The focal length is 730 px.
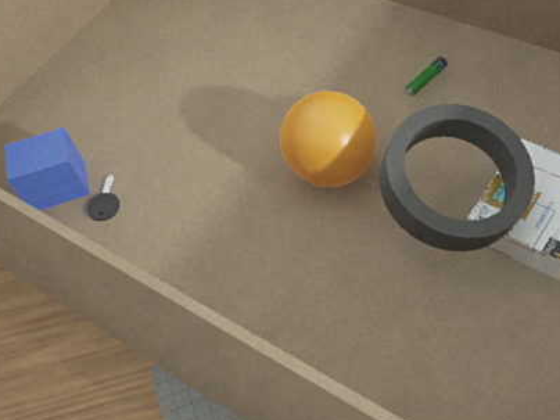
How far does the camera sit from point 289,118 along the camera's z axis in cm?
53.1

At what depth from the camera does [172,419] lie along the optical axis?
1.584 feet

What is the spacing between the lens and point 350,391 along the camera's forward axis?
0.978 feet

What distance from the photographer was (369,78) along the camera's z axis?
2.055 feet

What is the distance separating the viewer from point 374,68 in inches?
24.88

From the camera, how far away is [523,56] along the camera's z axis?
61.3cm

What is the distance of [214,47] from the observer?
680 mm
